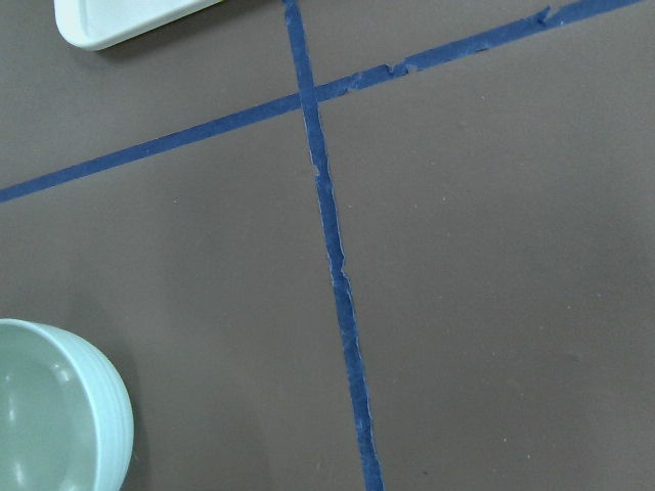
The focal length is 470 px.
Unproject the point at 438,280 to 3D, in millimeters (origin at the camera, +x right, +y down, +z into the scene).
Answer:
(57, 19, 247)

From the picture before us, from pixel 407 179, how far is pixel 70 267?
0.24 metres

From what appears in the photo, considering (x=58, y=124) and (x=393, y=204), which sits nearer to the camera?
(x=393, y=204)

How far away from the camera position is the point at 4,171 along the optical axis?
1.153ft

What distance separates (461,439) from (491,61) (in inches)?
7.66

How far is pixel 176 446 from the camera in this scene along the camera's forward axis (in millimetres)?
286

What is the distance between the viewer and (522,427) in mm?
228

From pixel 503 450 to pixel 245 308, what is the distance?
156 mm

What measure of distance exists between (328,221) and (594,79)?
152 mm

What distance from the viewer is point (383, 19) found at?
0.882 feet

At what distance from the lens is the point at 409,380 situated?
0.810ft

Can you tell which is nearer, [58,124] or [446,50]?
[446,50]

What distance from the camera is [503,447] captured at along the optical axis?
0.23m

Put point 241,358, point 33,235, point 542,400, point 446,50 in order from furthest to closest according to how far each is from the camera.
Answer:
point 33,235, point 241,358, point 446,50, point 542,400

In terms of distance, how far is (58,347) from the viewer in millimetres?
251

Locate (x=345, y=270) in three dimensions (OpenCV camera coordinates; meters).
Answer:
(0.009, 0.015, 0.263)

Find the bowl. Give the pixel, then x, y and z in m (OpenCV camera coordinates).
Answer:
(50,410), at (-0.177, 0.106, 0.300)

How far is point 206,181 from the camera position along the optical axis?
0.30m
